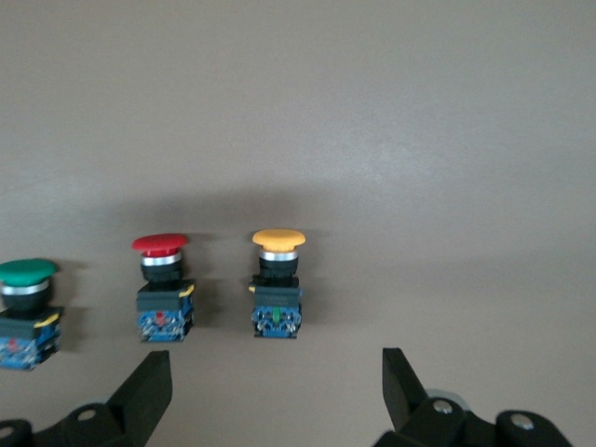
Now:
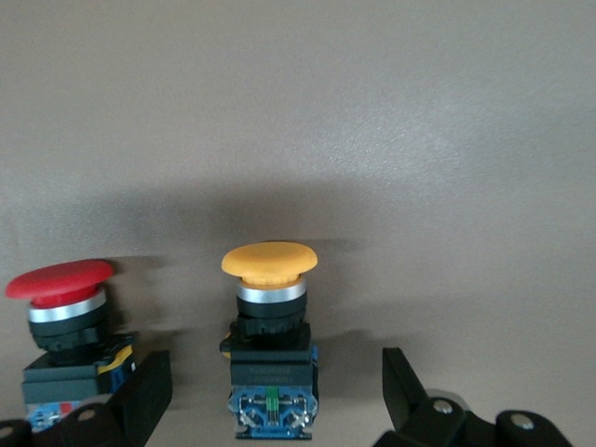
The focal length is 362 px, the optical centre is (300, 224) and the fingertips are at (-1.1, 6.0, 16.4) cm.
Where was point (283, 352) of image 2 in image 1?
[283, 288]
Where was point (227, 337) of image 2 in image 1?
[252, 280]
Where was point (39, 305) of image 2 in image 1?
[147, 256]
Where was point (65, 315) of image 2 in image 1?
[161, 262]
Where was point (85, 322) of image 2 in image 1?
[171, 268]
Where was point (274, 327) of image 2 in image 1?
[280, 274]
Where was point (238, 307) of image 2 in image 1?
[260, 263]
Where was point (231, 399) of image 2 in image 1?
[253, 314]
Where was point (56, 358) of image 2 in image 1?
[154, 287]
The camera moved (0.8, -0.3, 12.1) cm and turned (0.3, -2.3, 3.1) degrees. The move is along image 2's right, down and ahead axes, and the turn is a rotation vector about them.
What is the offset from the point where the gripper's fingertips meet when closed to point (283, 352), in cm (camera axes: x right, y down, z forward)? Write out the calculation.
Match in image 1: (283, 288)
Lens distortion: small
Corrected for the turn = (283, 288) rotated by (-0.3, 2.3, -3.1) degrees = (301, 290)
Shift in y = 290 − 352 = -62 px
Pixels from centre = 290 − 224 = 66 px
Depth = (focal length × move down − pixels from centre × move ahead) ÷ shift = (362 × (-0.3) − 66 × 12.1) ÷ (-62) = (-108.6 − 798.6) ÷ (-62) = -907.2 ÷ (-62) = 14.6 cm
Right of the camera = (x − centre x) × depth ÷ focal length = (283 − 300) × 14.6 ÷ 362 = -0.7 cm
Down from the camera = (y − centre y) × depth ÷ focal length = (352 − 224) × 14.6 ÷ 362 = 5.2 cm
From the fingertips = (right, down, depth) − fingertips = (-0.7, 5.2, 14.6) − (-1.1, 6.0, 16.4) = (0.4, -0.8, -1.8) cm
Would closing now pinch that exact spot? maybe
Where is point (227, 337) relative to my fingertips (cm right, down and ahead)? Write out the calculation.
Match in image 1: (252, 280)
Lens distortion: small
Corrected for the turn = (252, 280) rotated by (-0.3, 2.3, -3.1) degrees = (270, 284)
Shift in y = 284 − 337 = -53 px
Pixels from centre = 284 − 224 = 60 px
Depth = (focal length × move down − pixels from centre × move ahead) ÷ shift = (362 × (-0.3) − 60 × 12.1) ÷ (-53) = (-108.6 − 726) ÷ (-53) = -834.6 ÷ (-53) = 15.7 cm
Right of the camera = (x − centre x) × depth ÷ focal length = (227 − 300) × 15.7 ÷ 362 = -3.2 cm
Down from the camera = (y − centre y) × depth ÷ focal length = (337 − 224) × 15.7 ÷ 362 = 4.9 cm
From the fingertips = (right, down, depth) − fingertips = (-3.2, 4.9, 15.7) − (-1.1, 6.0, 16.4) = (-2.1, -1.1, -0.7) cm
Would closing now pinch that exact spot? maybe
